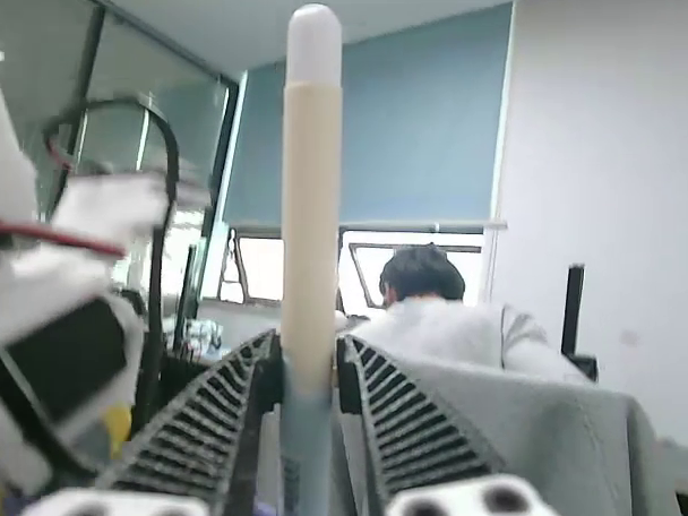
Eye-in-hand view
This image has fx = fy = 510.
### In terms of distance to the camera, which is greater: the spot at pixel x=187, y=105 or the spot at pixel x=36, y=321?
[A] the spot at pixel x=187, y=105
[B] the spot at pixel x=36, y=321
A

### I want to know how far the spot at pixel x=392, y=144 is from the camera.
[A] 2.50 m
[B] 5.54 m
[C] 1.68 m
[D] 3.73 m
A

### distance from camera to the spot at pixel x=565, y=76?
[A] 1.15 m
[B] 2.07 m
B

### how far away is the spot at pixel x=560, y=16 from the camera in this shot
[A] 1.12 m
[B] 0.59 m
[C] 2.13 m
C

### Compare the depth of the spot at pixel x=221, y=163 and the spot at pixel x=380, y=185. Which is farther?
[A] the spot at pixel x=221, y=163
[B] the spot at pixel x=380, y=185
A

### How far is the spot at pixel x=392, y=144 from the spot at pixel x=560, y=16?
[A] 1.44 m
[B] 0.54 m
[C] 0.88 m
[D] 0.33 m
C

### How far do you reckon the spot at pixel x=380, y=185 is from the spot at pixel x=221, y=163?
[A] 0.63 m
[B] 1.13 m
B

